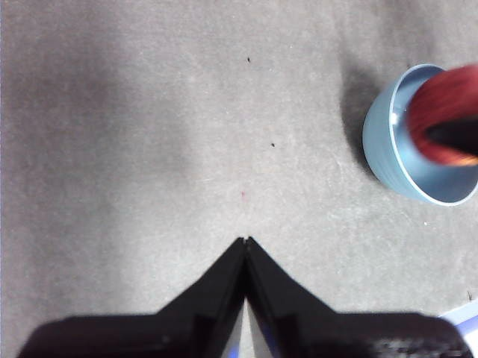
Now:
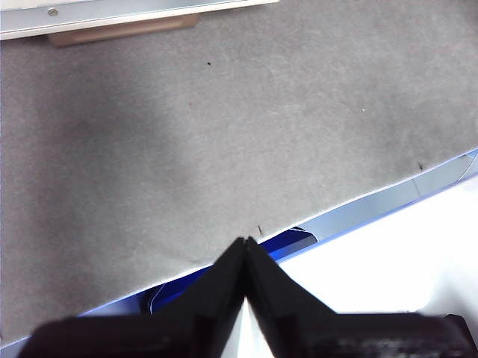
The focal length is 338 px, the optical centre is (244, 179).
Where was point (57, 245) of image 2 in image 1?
out of view
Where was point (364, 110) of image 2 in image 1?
[425, 223]
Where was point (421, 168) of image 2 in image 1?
[470, 299]
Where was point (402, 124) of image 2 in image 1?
[459, 245]
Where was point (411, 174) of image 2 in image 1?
[459, 305]
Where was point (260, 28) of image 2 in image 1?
[335, 110]
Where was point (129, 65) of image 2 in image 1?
[180, 132]
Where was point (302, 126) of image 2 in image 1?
[362, 236]
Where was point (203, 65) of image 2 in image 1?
[266, 145]
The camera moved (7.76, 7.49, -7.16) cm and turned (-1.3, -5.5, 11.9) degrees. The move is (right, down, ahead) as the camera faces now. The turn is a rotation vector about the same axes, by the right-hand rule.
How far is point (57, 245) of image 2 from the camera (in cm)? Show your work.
In image 1: out of view, so can't triangulate
Depth by eye ≈ 27.2 cm
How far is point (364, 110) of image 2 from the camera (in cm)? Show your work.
In image 1: (425, 223)
Lens distortion: small
With the camera's turn undone = (425, 223) rotated by (1.3, 5.5, -11.9) degrees = (473, 174)
Parallax in x = 473 − 364 = 109 px
Pixels from centre = 473 − 244 = 229 px
Depth = (focal length × move right − pixels from centre × move ahead) / parallax = (338 × 7.76 − 229 × (-7.16)) / 109 = (2622.88 − (-1639.64)) / 109 = 4262.52 / 109 = 39.1 cm
